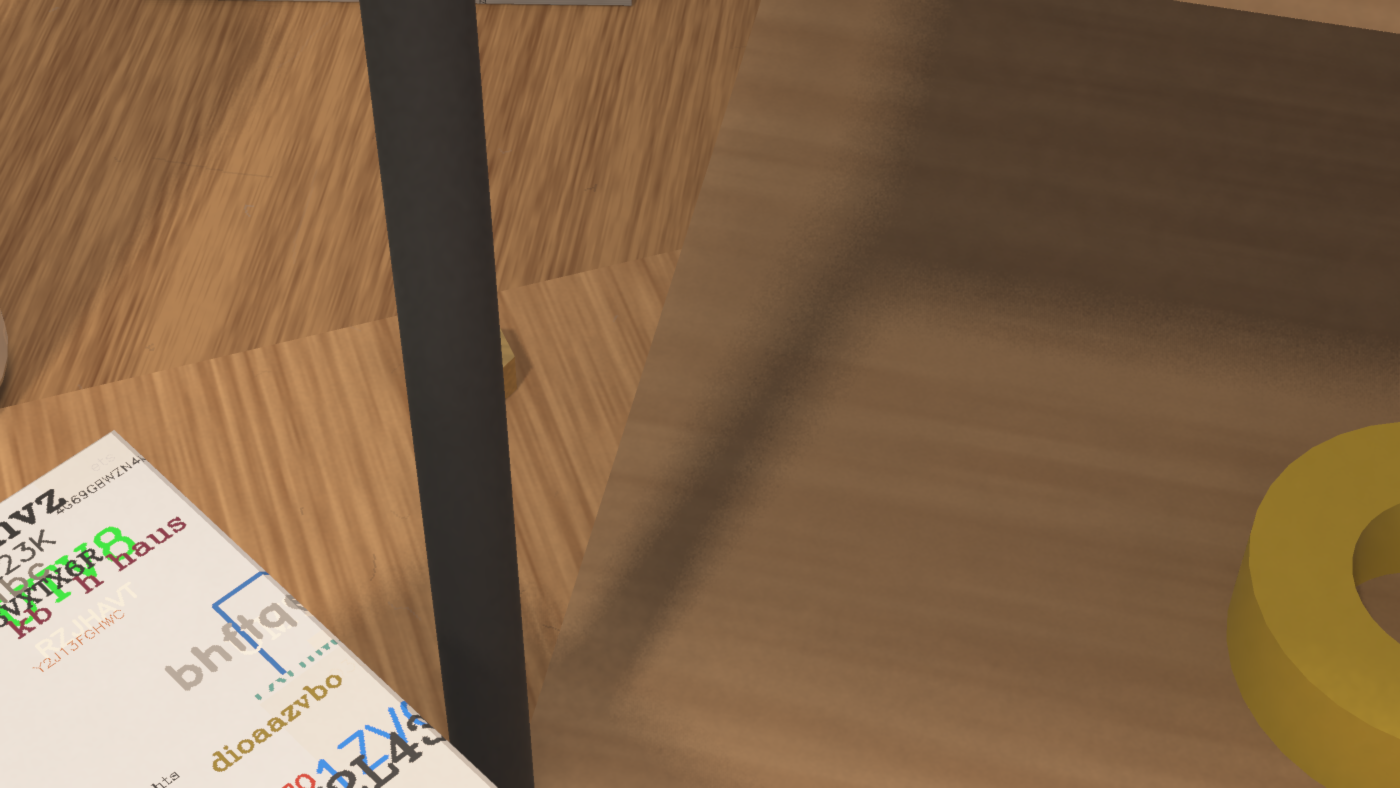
the spot at pixel (729, 412) or the spot at pixel (322, 766) in front: spot at pixel (322, 766)
the spot at pixel (1093, 480) range from camera (inches): 15.4
d(the spot at pixel (1117, 173), the spot at pixel (322, 766)) (inches): 9.4
distance between the spot at pixel (729, 412) and the spot at pixel (1093, 480) (inches): 2.4
estimated depth of the spot at pixel (147, 382) (inches): 16.1
